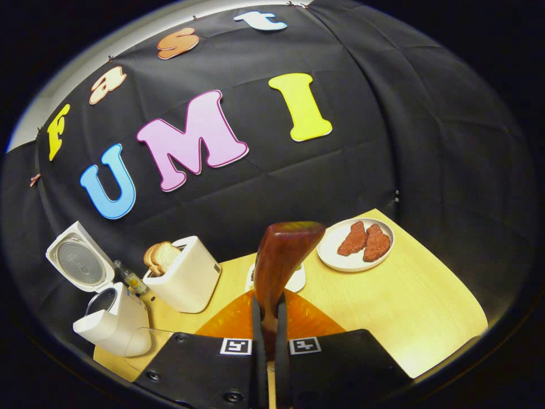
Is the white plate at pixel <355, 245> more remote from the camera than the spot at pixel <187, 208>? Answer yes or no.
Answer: No
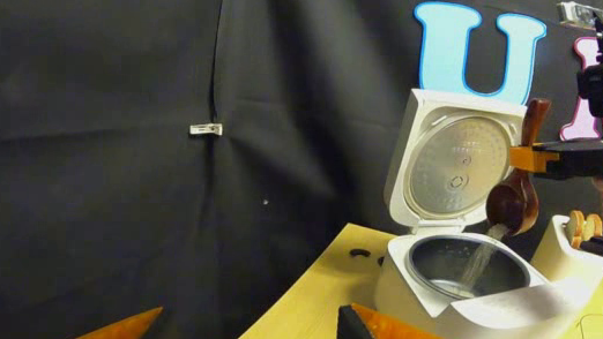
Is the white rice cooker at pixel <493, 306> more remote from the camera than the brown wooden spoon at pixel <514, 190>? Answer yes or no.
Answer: No
